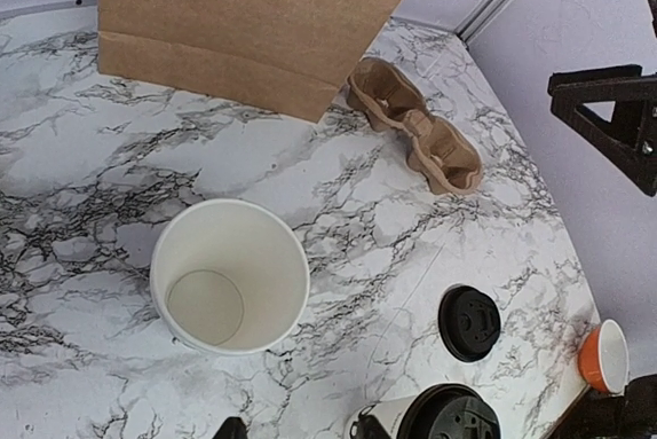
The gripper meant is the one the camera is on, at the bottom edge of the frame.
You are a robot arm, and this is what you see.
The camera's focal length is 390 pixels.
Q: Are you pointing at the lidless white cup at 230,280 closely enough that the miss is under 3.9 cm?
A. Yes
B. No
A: B
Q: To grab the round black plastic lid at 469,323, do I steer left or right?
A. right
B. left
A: A
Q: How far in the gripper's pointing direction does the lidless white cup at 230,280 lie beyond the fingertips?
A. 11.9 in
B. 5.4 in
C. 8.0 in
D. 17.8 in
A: C
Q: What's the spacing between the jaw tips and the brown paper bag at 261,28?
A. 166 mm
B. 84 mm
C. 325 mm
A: C
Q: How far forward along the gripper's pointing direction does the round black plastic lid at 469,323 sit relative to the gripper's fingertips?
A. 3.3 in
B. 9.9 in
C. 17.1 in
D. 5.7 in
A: B
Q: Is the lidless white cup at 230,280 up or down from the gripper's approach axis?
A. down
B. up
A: A
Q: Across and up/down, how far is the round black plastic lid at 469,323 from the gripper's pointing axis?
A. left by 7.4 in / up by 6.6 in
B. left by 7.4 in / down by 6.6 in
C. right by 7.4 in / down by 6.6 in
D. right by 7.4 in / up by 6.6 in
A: C
